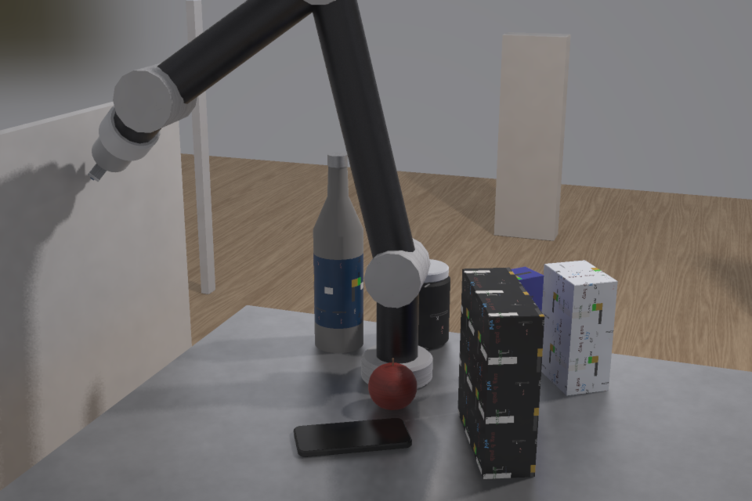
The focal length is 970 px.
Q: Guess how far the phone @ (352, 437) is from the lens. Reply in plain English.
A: The range from the camera to the phone @ (352, 437) is 1.21 m.
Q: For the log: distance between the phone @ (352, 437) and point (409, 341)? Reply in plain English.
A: The distance from the phone @ (352, 437) to point (409, 341) is 0.19 m.
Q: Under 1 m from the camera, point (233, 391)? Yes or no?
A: no
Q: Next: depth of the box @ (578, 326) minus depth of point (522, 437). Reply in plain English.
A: The camera's distance to the box @ (578, 326) is greater than its distance to point (522, 437) by 0.19 m.
